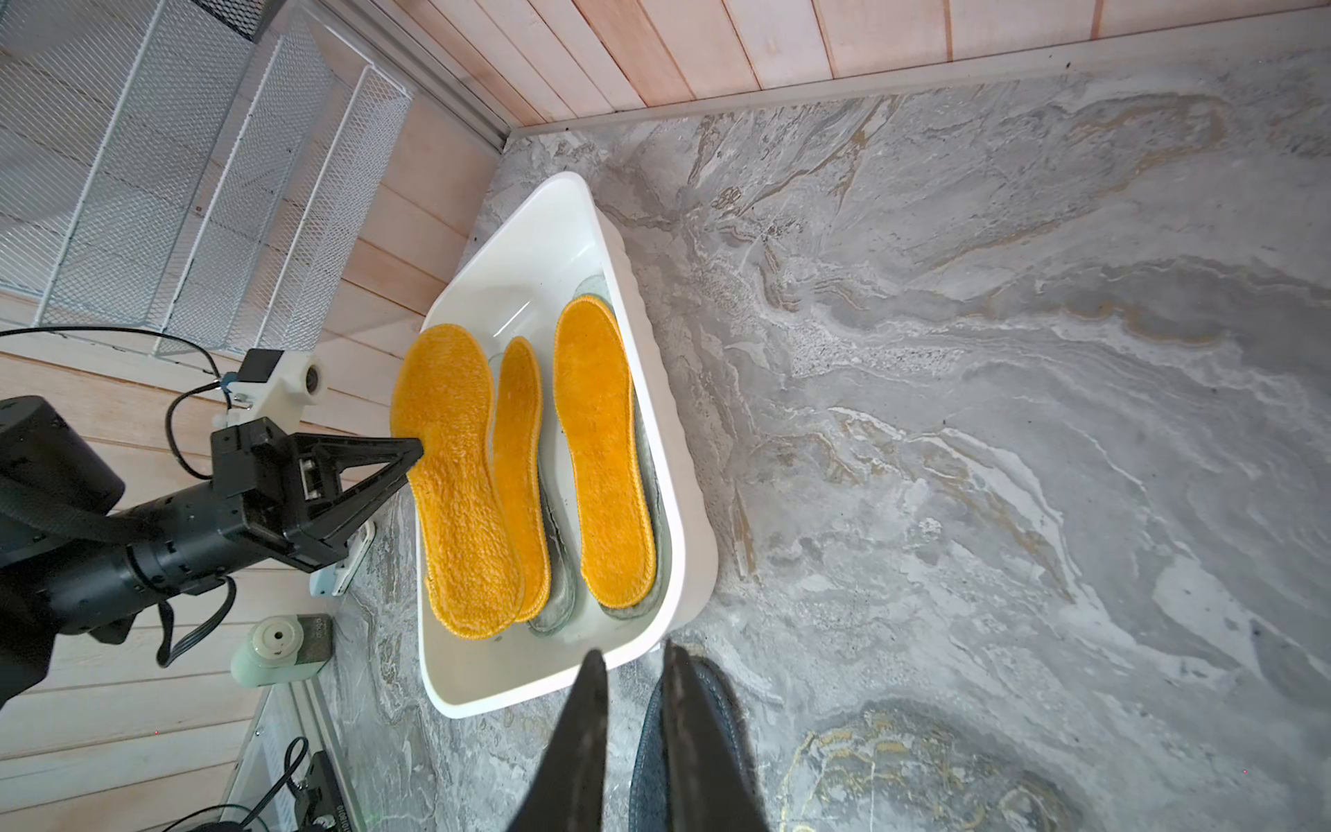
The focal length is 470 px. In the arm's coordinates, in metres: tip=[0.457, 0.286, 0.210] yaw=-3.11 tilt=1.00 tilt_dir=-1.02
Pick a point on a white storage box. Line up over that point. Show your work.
White storage box: at (557, 244)
Where the gripper would land: (871, 631)
Gap right in the picture ≈ -0.213 m
Gap up in the picture ≈ 0.300 m
Picture right, in the arm's axes = (cos(yaw), sin(yaw)) = (cos(-3.11), sin(-3.11)) = (-1.000, -0.032)
Picture up, in the arm's axes = (-sin(yaw), cos(yaw)) = (0.032, -1.000)
Move = gap right · picture right + gap up · picture up = -0.213 · (-1.000, -0.032) + 0.300 · (0.032, -1.000) = (0.223, -0.293) m
Target = tip + move = (0.457, 0.286) + (0.223, -0.293) = (0.680, -0.007) m
Distance to move = √(0.223² + (-0.293)²) = 0.368 m
Already lined up (within 0.02 m)? 0.368 ≥ 0.02, so no
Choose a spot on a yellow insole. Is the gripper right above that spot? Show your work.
Yellow insole: at (593, 383)
Where the gripper would land: (871, 631)
Gap right in the picture ≈ -0.169 m
Gap up in the picture ≈ 0.161 m
Picture right, in the arm's axes = (cos(yaw), sin(yaw)) = (cos(-3.11), sin(-3.11)) = (-1.000, -0.032)
Picture up, in the arm's axes = (-sin(yaw), cos(yaw)) = (0.032, -1.000)
Move = gap right · picture right + gap up · picture up = -0.169 · (-1.000, -0.032) + 0.161 · (0.032, -1.000) = (0.174, -0.156) m
Target = tip + move = (0.457, 0.286) + (0.174, -0.156) = (0.631, 0.130) m
Distance to move = √(0.174² + (-0.156)²) = 0.234 m
Lined up (within 0.02 m)? 0.234 ≥ 0.02, so no
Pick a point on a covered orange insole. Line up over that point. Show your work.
Covered orange insole: at (520, 374)
Where the gripper would land: (871, 631)
Gap right in the picture ≈ -0.259 m
Gap up in the picture ≈ 0.193 m
Picture right, in the arm's axes = (cos(yaw), sin(yaw)) = (cos(-3.11), sin(-3.11)) = (-1.000, -0.032)
Picture up, in the arm's axes = (-sin(yaw), cos(yaw)) = (0.032, -1.000)
Move = gap right · picture right + gap up · picture up = -0.259 · (-1.000, -0.032) + 0.193 · (0.032, -1.000) = (0.265, -0.185) m
Target = tip + move = (0.457, 0.286) + (0.265, -0.185) = (0.722, 0.101) m
Distance to move = √(0.265² + (-0.185)²) = 0.323 m
Already lined up (within 0.02 m)? 0.323 ≥ 0.02, so no
